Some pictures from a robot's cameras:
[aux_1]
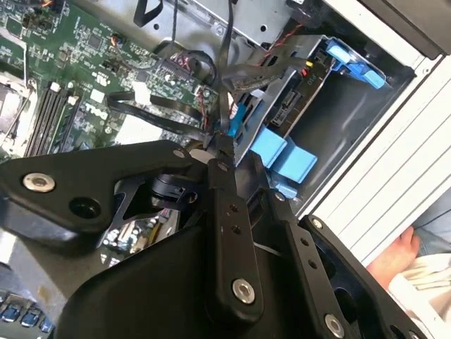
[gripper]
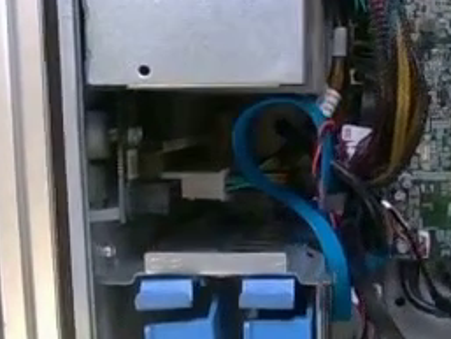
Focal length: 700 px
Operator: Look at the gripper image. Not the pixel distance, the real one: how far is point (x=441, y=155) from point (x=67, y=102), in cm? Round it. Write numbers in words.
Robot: Nineteen centimetres.
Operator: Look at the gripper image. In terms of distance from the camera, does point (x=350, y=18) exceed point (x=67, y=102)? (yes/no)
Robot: Yes.
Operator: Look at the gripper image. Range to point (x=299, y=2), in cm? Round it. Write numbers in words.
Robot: Twenty centimetres.
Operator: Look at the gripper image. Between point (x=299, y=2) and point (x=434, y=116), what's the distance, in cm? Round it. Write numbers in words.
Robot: Sixteen centimetres.
